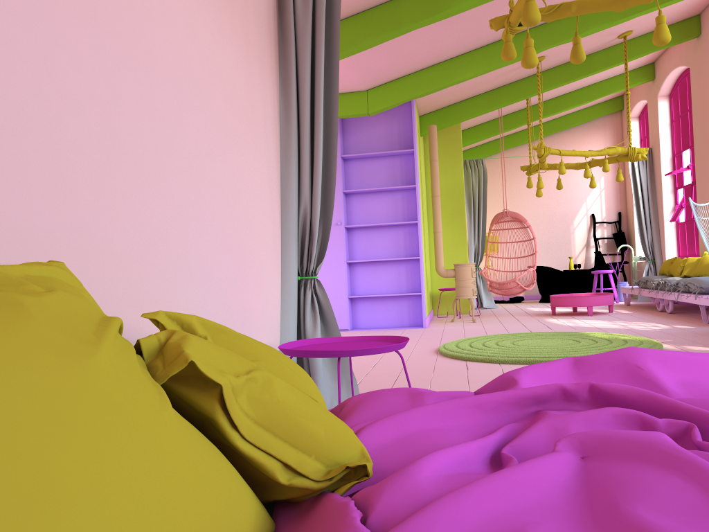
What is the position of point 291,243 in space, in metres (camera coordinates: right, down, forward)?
(-0.36, -0.17, 3.49)

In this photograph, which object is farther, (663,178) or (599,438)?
(663,178)

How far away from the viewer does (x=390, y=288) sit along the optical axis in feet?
27.3

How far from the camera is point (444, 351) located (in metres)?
5.39

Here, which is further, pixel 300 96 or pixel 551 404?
pixel 300 96

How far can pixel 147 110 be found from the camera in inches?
79.6

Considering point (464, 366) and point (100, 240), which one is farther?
point (464, 366)

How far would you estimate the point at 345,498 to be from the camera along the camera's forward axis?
3.52ft

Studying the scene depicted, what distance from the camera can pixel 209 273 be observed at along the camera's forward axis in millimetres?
2457

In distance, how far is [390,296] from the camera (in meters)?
8.32

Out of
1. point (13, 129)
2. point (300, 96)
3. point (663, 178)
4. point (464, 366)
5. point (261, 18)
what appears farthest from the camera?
point (663, 178)

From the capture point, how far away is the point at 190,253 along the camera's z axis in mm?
2296

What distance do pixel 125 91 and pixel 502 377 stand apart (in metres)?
1.43

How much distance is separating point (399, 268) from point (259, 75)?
5257 millimetres

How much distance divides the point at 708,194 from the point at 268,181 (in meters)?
7.60

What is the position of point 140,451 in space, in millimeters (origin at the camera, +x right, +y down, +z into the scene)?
(-268, 224, 770)

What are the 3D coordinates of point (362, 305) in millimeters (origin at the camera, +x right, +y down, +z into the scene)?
(109, 447, 8385)

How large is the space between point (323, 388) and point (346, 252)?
4.94 m

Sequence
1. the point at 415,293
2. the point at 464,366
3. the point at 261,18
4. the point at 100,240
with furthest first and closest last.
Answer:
the point at 415,293, the point at 464,366, the point at 261,18, the point at 100,240

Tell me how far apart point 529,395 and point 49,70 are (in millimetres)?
1440

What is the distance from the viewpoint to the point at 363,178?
329 inches

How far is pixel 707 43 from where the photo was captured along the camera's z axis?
27.4ft

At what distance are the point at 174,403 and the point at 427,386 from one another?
9.92ft
